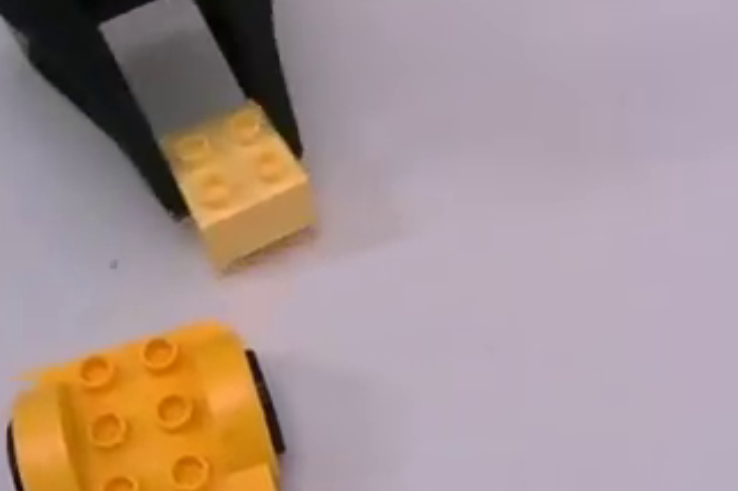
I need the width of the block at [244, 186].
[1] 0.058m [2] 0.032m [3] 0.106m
2
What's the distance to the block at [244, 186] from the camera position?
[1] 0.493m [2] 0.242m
2
